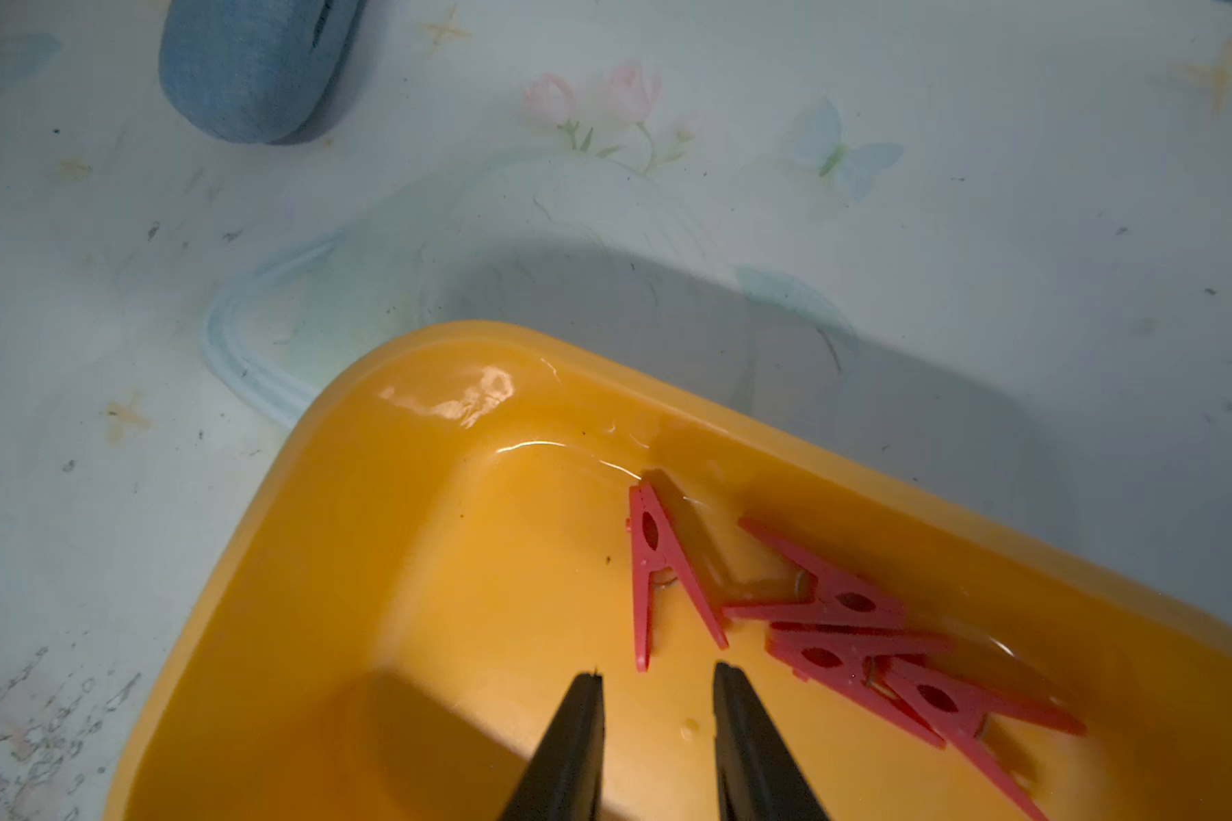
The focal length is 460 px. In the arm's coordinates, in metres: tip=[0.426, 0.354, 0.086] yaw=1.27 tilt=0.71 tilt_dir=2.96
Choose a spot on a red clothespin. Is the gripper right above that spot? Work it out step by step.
Red clothespin: at (656, 549)
Spot straight below the gripper: (669, 632)
Gap right in the image ~ -0.004 m
Gap up in the image ~ 0.026 m
Image right, in the arm's axes = (cos(yaw), sin(yaw)) = (cos(1.27), sin(1.27)) = (0.296, 0.955)
Image up, in the arm's axes = (-sin(yaw), cos(yaw)) = (-0.955, 0.296)
Move = gap right * image right + gap up * image up = -0.004 * (0.296, 0.955) + 0.026 * (-0.955, 0.296) = (-0.026, 0.004) m
New position = tip + move = (0.426, 0.354) + (-0.026, 0.004) = (0.400, 0.358) m
Distance to move = sqrt((-0.026)**2 + 0.004**2) = 0.026 m
Lined up (within 0.02 m)? 0.026 >= 0.02, so no
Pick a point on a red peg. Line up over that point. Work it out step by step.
Red peg: at (848, 603)
Spot straight below the gripper: (669, 632)
Gap right in the image ~ 0.058 m
Gap up in the image ~ 0.011 m
Image right, in the arm's axes = (cos(yaw), sin(yaw)) = (cos(1.27), sin(1.27)) = (0.296, 0.955)
Image up, in the arm's axes = (-sin(yaw), cos(yaw)) = (-0.955, 0.296)
Move = gap right * image right + gap up * image up = 0.058 * (0.296, 0.955) + 0.011 * (-0.955, 0.296) = (0.007, 0.059) m
New position = tip + move = (0.426, 0.354) + (0.007, 0.059) = (0.433, 0.413) m
Distance to move = sqrt(0.007**2 + 0.059**2) = 0.059 m
Already lined up (within 0.02 m)? 0.059 >= 0.02, so no
